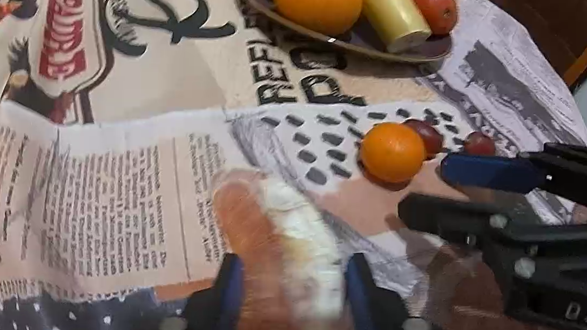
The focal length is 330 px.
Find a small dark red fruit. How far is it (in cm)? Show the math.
Pixel: (432, 141)
Endpoints: (416, 118), (438, 153)
Size in the image = √((438 − 416)² + (153 − 118)²) = 41 px
Real size ≈ 2.4 cm
Depth = focal length × real size ÷ size in the image = 330 × 2.4 ÷ 41 = 19.3 cm
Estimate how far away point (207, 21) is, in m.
0.22
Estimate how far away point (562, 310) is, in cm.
6.7
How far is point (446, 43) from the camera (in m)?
0.24
